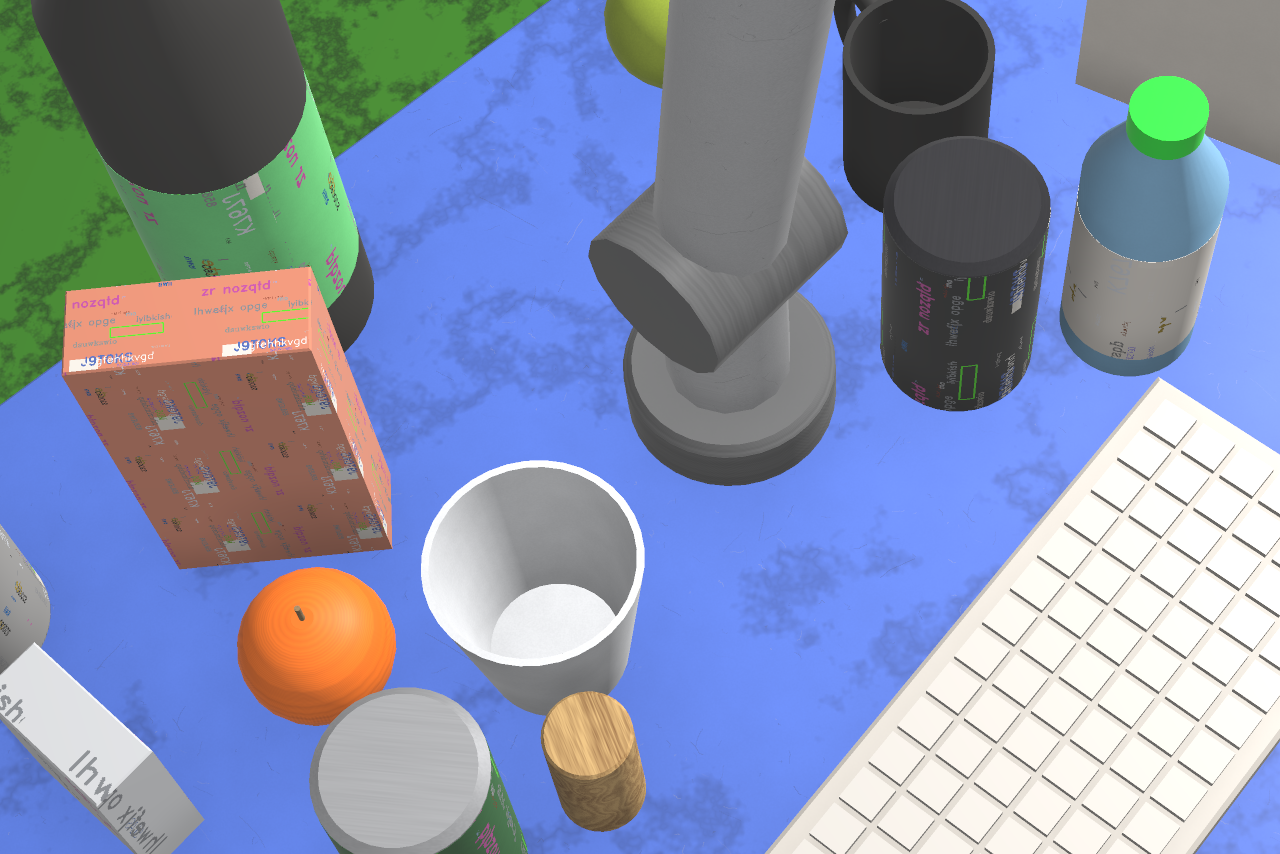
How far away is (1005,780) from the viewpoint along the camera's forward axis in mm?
953

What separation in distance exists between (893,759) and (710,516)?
0.14 meters

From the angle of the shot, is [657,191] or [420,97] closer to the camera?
[657,191]

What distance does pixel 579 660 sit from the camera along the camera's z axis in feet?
3.02

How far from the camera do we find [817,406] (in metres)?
1.02

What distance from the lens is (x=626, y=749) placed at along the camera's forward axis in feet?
3.02

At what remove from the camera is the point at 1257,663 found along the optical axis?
0.97 meters

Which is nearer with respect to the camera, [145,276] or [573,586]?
[573,586]

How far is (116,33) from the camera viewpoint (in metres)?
0.87

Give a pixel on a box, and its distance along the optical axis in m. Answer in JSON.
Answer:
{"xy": [231, 416], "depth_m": 0.922}

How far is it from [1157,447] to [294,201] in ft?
1.22

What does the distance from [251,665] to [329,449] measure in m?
0.09

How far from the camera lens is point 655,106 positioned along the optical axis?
1134 mm

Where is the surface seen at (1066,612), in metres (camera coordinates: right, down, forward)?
(0.174, 0.076, 0.983)

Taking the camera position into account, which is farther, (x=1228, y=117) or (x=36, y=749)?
(x=1228, y=117)

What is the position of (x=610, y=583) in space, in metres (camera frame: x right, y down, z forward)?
(-0.012, 0.065, 0.998)

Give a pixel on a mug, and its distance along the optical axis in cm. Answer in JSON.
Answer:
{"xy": [909, 74], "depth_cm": 110.0}

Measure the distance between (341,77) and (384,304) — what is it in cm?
123.9

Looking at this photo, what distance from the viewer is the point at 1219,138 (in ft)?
3.61
